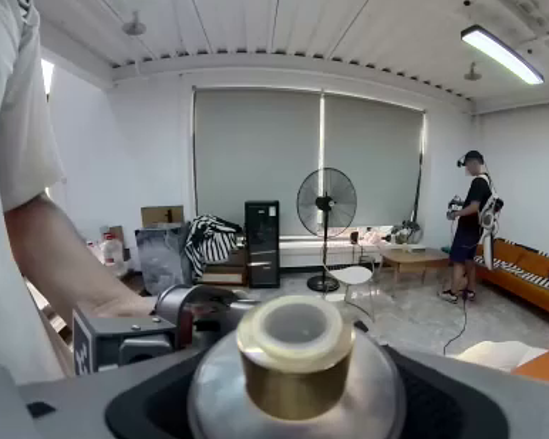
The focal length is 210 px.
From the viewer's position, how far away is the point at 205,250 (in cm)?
261.7

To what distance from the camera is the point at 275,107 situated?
2919mm

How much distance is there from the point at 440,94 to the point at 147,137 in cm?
443.6

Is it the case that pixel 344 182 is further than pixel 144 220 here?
No

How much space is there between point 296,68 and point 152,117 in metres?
2.007

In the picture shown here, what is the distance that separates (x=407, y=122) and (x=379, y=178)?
3.563ft

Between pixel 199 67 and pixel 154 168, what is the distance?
4.796 ft

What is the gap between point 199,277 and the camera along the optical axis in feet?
8.853

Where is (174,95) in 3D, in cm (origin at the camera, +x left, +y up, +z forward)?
(137.2, 169.1, 266.3)

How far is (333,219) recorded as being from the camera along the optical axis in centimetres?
259.7

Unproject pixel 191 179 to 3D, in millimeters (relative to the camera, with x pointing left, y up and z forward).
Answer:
(1164, 567, 2956)

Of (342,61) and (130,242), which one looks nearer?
(342,61)

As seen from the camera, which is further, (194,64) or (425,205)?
(425,205)

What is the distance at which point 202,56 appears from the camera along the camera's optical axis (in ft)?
8.149

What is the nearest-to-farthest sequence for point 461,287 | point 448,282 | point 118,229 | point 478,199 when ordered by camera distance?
point 478,199 < point 461,287 < point 448,282 < point 118,229

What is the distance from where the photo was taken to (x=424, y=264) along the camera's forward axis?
2203 mm

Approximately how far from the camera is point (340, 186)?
2531 mm

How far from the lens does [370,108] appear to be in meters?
2.980

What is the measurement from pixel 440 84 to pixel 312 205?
288.9cm

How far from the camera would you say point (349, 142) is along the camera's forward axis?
120.60 inches

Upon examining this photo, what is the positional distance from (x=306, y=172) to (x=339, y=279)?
1.792 meters

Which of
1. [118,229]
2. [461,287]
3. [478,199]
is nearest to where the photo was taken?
[478,199]

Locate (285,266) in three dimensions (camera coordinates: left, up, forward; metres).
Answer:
(-0.152, -0.690, 3.107)
